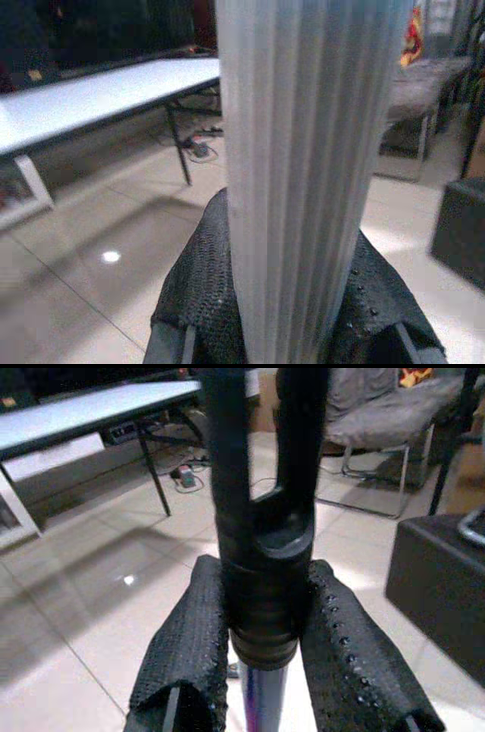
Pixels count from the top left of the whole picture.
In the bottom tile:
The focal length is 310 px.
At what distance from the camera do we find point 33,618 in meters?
1.18

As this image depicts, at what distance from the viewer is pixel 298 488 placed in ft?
0.23

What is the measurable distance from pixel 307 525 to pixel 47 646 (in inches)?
49.45

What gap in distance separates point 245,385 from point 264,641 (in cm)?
6.5

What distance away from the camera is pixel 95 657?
3.253 feet

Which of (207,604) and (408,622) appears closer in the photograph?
(207,604)

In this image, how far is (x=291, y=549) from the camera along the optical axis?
0.220 ft

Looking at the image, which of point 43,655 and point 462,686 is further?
point 43,655

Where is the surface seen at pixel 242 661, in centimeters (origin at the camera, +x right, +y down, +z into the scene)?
(-0.1, 3.7, 9.9)

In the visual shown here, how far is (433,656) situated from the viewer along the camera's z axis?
0.84 meters

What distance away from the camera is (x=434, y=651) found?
2.794 ft

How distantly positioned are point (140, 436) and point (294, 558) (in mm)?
1553

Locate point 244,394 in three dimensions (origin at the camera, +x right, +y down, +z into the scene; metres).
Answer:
(0.000, -0.028, 0.055)

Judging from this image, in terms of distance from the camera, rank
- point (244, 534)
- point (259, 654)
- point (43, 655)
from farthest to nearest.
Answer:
point (43, 655) → point (259, 654) → point (244, 534)

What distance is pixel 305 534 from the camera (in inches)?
2.79

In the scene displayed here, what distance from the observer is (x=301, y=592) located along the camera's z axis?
76 mm

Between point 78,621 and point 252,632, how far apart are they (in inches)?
49.06
